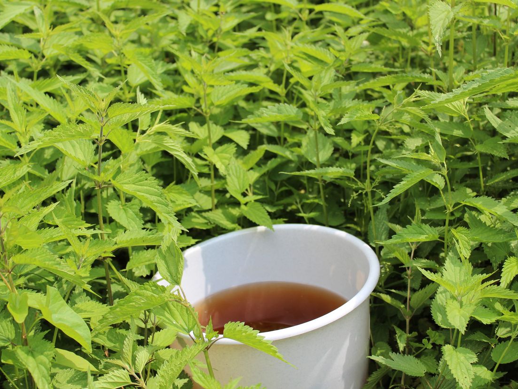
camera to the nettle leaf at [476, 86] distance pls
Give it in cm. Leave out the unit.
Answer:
96.1
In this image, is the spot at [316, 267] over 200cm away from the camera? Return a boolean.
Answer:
False
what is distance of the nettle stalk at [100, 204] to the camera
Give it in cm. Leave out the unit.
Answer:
103.5
